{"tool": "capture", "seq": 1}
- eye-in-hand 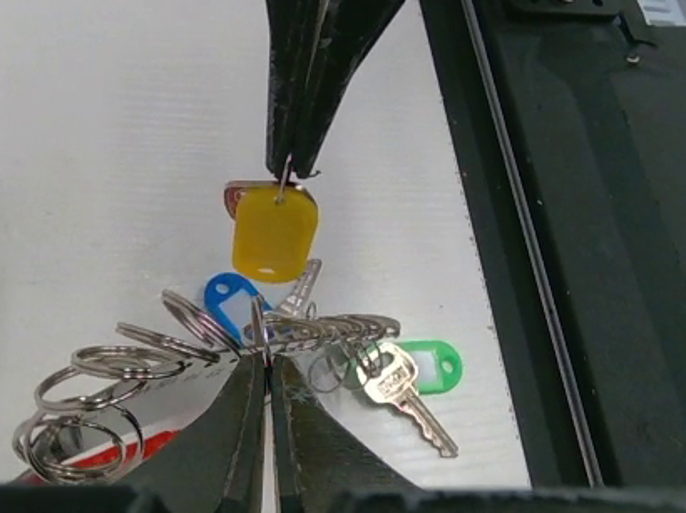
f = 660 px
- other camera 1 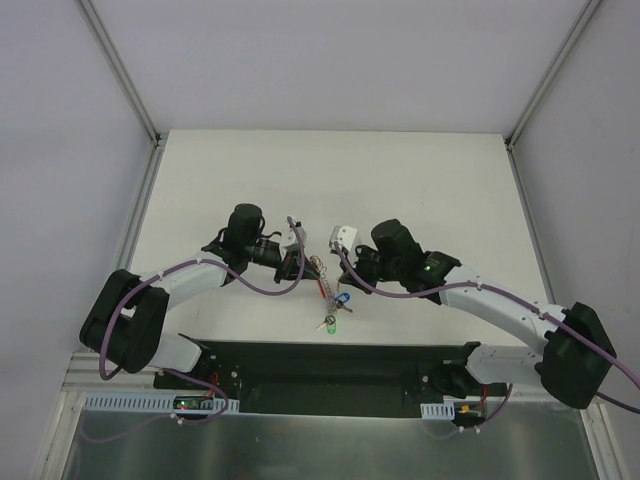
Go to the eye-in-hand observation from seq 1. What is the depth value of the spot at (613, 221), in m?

0.336

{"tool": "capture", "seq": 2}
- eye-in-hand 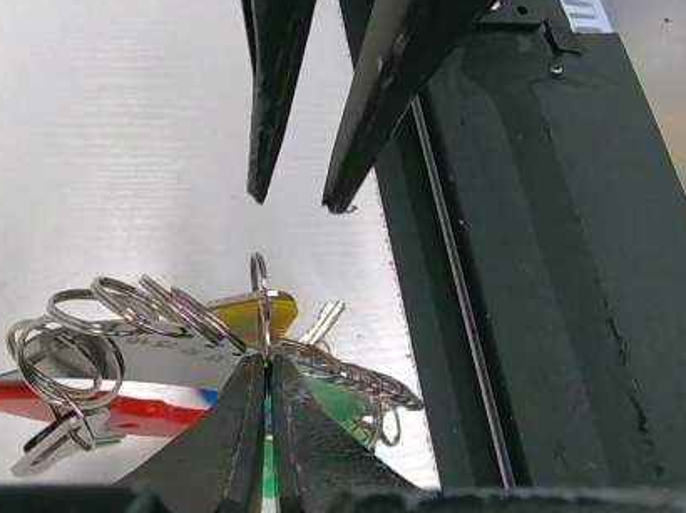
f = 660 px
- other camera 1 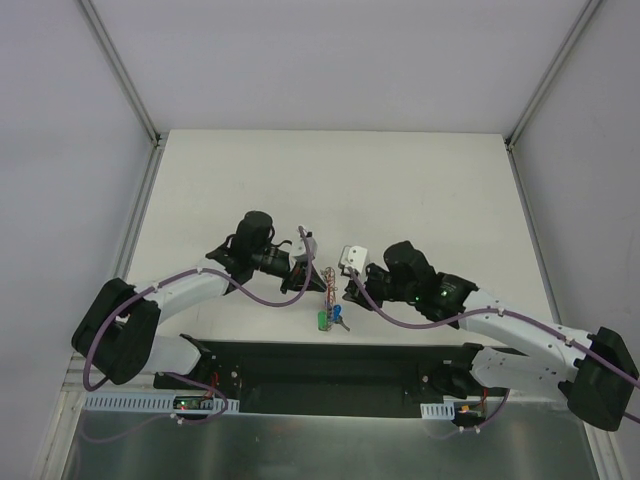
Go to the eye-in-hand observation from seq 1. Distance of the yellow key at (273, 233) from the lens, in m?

0.179

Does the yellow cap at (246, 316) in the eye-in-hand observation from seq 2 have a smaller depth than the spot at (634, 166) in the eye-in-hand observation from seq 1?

yes

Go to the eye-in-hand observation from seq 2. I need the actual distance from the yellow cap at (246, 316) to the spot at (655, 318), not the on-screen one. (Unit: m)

0.239

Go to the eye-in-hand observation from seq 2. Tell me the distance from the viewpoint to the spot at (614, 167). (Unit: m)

0.361

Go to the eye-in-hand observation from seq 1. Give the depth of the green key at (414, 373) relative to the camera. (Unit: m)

0.274

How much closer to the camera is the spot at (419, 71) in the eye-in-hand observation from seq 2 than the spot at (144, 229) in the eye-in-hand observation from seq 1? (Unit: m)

0.143

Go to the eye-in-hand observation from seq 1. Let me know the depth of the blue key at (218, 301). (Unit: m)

0.270

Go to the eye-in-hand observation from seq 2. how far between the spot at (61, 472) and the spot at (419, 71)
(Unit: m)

0.192

